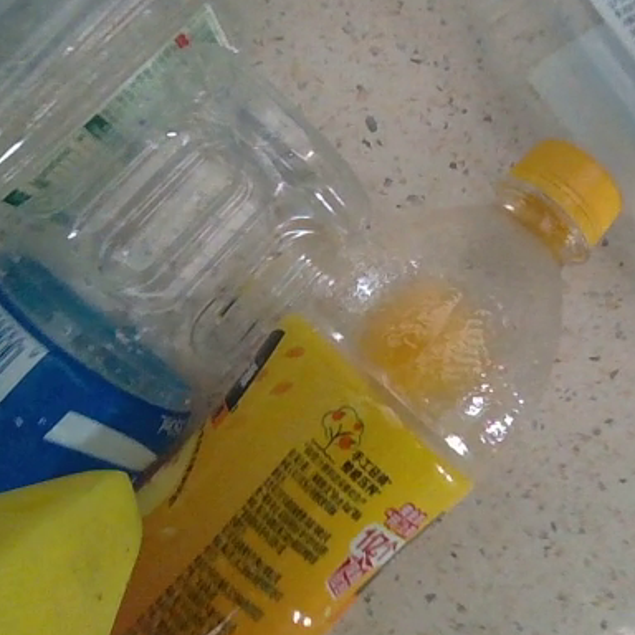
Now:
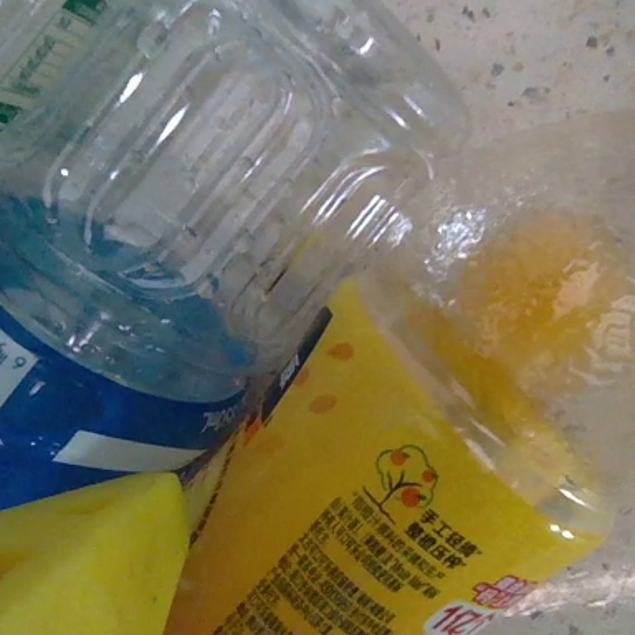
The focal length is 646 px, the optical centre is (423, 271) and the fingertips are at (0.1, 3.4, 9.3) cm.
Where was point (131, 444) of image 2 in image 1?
[107, 427]
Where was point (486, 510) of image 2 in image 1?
[396, 449]
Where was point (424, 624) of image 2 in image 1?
[350, 543]
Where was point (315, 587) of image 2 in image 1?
[274, 517]
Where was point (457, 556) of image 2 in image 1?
[375, 485]
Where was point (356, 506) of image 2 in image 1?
[307, 453]
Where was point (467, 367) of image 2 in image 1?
[379, 362]
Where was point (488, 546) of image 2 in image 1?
[396, 478]
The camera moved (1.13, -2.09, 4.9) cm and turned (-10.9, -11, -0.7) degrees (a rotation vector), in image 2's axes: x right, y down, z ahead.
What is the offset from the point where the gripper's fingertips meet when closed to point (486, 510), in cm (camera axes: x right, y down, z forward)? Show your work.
Same point in image 1: (396, 449)
Lens distortion: small
Corrected for the turn = (396, 449) rotated by (10.9, 11, 0.7) degrees = (519, 323)
Parallax in y = 323 - 510 = -187 px
Pixels from centre = 323 - 271 = 52 px
Depth = (focal length · move down - pixels from centre · move ahead) / parallax = (646 · (-2.09) - 52 · 4.9) / (-187) = (-1350.14 - 254.8) / (-187) = -1604.94 / (-187) = 8.6 cm
Right of the camera = (x - centre x) · depth / focal length = (486 - 423) · 8.6 / 646 = 0.8 cm
Down from the camera = (y - centre y) · depth / focal length = (510 - 271) · 8.6 / 646 = 3.2 cm
From the fingertips = (right, down, depth) - fingertips = (0.8, 3.2, 8.6) - (0.1, 3.4, 9.3) = (0.7, -0.2, -0.7) cm
Between the fingers? yes
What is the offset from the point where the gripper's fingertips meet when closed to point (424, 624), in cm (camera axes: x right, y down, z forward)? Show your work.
Same point in image 1: (350, 543)
Lens distortion: small
Corrected for the turn = (350, 543) rotated by (10.9, 11, 0.7) degrees = (473, 406)
Parallax in y = 406 - 624 = -218 px
Pixels from centre = 406 - 271 = 135 px
Depth = (focal length · move down - pixels from centre · move ahead) / parallax = (646 · (-2.09) - 135 · 4.9) / (-218) = (-1350.14 - 661.5) / (-218) = -2011.64 / (-218) = 9.2 cm
Right of the camera = (x - centre x) · depth / focal length = (424 - 423) · 9.2 / 646 = 0.0 cm
Down from the camera = (y - centre y) · depth / focal length = (624 - 271) · 9.2 / 646 = 5.0 cm
From the fingertips = (right, down, depth) - fingertips = (0.0, 5.0, 9.2) - (0.1, 3.4, 9.3) = (-0.1, 1.6, -0.1) cm
Between the fingers? maybe
